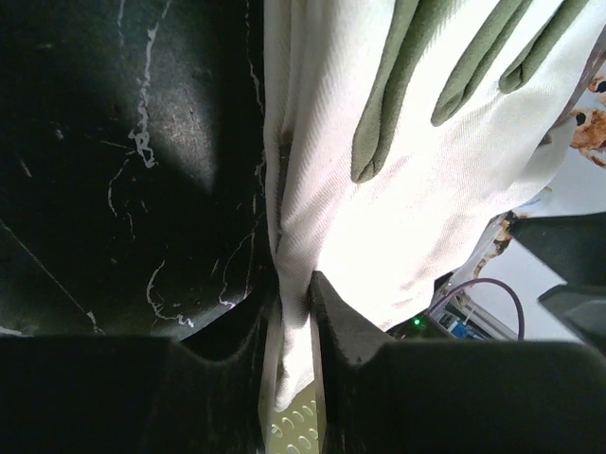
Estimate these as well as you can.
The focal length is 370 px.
> How much distance separates the camera from the spot at [325, 304]? Measure in cm. Reply in plain English.
Close to 10 centimeters.
> What's the depth of the spot at [173, 249] in this frame? Measure in cm. Reply in plain English.
Estimated at 10 centimeters.
> Let me know the depth of the spot at [154, 314]. Measure in cm. Reply in plain English.
Depth: 11 centimeters.
